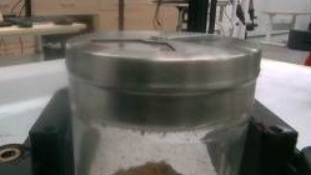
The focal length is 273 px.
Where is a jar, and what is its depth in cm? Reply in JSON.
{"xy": [163, 124], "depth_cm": 6.1}
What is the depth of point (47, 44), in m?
1.840
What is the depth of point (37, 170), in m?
0.073
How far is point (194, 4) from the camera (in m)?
1.503
